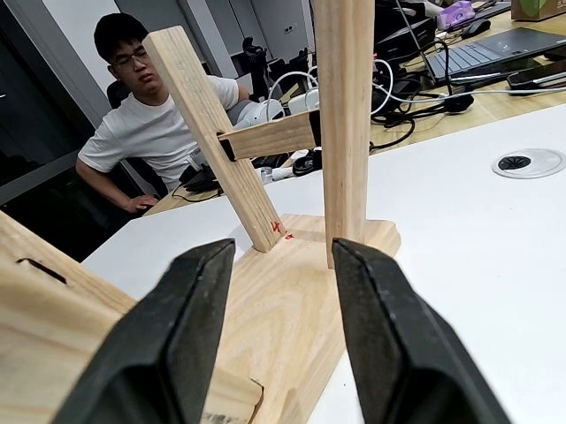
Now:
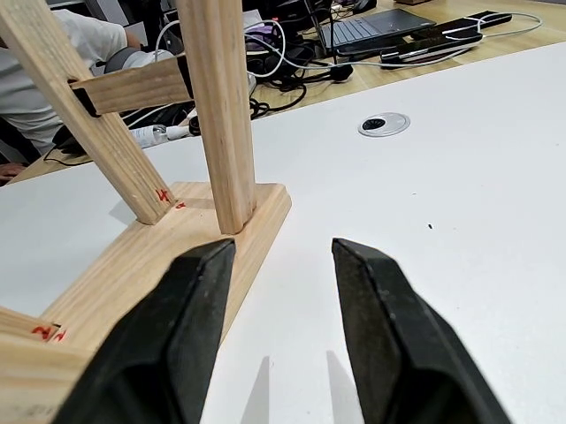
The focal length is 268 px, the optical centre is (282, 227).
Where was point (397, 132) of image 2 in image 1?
[550, 173]
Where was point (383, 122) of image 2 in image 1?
[527, 160]
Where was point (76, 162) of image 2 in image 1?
[196, 199]
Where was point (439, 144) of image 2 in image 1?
out of view
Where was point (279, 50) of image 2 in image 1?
[384, 87]
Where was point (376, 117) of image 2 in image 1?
[516, 155]
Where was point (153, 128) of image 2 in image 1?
[261, 170]
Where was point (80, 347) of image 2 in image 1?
hidden
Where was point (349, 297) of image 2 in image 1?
on the gripper
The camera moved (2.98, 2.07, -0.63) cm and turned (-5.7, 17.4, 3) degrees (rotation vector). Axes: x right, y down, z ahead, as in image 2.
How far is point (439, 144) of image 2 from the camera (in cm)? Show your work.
Same point in image 1: out of view, so can't triangulate
Estimated depth ≈ 27.2 cm
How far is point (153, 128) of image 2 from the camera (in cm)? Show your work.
Same point in image 1: (261, 170)
Lens distortion: small
With the camera's turn undone = (261, 170) rotated by (5.7, -17.4, -3) degrees = (168, 139)
Shift in x = 168 - 153 = 15 px
Pixels from centre = 168 - 282 = -114 px
Depth = (focal length * move right - pixels from centre * move ahead) / shift = (268 * 2.98 - (-114) * (-0.63)) / 15 = (798.64 - 71.82) / 15 = 726.82 / 15 = 48.5 cm
